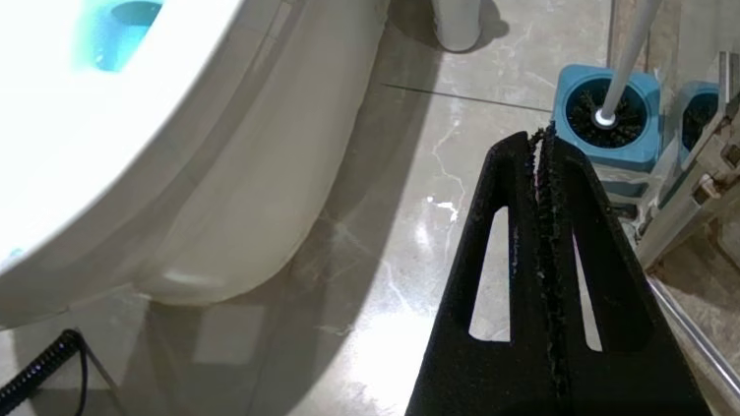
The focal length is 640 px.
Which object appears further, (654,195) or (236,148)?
(654,195)

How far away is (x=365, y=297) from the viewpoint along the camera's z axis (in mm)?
737

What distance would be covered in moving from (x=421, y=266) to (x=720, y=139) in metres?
0.407

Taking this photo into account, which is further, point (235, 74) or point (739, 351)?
point (739, 351)

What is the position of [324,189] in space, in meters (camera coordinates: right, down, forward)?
(-0.051, -0.023, 0.774)

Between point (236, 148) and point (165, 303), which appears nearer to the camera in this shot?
point (236, 148)

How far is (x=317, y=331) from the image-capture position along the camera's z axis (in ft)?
2.402

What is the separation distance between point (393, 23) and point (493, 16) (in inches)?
5.44

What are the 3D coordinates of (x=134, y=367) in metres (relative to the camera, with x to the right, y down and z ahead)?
(-0.254, 0.174, 0.755)

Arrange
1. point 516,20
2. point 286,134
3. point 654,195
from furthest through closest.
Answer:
point 516,20
point 286,134
point 654,195

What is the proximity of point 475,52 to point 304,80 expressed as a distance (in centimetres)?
27.3

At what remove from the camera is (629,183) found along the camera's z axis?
59.5 cm

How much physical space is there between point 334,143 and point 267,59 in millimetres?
288

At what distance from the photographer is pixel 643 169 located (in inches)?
22.40

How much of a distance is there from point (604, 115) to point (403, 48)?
352mm

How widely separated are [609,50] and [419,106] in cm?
26.2

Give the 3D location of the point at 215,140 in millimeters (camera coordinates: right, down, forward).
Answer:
(-103, -47, 454)

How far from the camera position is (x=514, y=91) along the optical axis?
0.807m

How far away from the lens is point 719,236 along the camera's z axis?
2.232ft

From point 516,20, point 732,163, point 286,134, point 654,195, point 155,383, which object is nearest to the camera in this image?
point 732,163

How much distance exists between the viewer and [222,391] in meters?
0.727

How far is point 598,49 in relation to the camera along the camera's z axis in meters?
0.815

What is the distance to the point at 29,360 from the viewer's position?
781 millimetres
